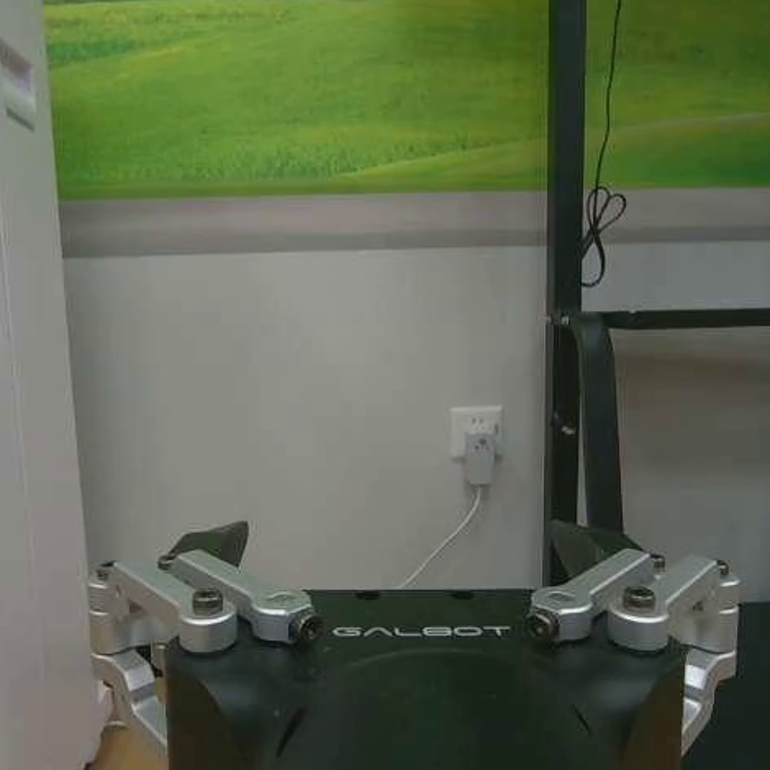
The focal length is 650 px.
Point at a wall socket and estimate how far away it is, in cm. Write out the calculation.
Position in the image: (466, 418)
Endpoints: (451, 432), (502, 432)
Size in the image = 502 - 451 = 51 px
Physical size ≈ 8.1 cm
Distance from the camera = focal length × physical size / size in the image = 650 × 8.1 / 51 = 103.2 cm
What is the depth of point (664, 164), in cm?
101.6
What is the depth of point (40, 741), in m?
0.66
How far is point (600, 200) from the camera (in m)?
1.02
